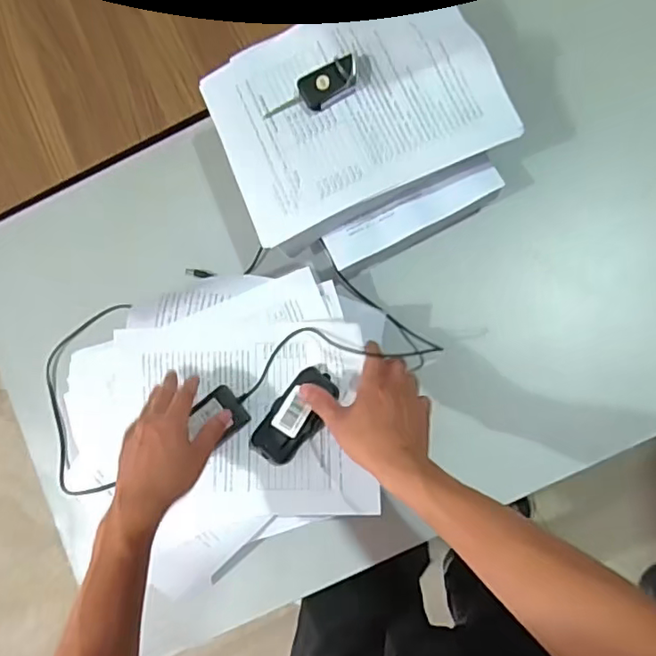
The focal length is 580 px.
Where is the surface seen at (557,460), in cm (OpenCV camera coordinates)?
(26.0, 15.0, 65.2)

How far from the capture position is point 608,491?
1.23 m

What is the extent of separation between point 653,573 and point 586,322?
0.83m

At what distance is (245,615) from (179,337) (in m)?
0.34

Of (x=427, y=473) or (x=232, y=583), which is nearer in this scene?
(x=427, y=473)

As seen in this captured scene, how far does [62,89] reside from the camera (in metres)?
0.78

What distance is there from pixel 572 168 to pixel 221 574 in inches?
25.12

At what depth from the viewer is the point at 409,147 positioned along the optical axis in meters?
0.60

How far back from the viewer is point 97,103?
0.77 m

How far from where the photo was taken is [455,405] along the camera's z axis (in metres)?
0.68

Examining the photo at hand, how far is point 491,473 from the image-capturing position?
0.67 metres

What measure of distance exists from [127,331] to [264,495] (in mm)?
237

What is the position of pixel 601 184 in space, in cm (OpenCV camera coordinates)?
(32.6, -17.1, 68.9)

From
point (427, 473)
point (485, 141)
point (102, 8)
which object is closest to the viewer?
point (427, 473)

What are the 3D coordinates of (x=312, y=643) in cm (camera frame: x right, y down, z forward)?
(-1.6, 32.4, 59.2)

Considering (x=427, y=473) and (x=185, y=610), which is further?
(x=185, y=610)

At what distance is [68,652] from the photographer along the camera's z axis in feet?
1.33

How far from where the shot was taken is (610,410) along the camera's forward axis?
648 millimetres

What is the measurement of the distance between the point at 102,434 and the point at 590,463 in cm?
54.8

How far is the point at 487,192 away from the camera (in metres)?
0.64

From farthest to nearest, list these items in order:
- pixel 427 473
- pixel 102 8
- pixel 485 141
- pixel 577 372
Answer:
pixel 102 8, pixel 577 372, pixel 485 141, pixel 427 473

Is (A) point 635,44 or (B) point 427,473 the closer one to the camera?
(B) point 427,473

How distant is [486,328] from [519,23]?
0.37 m
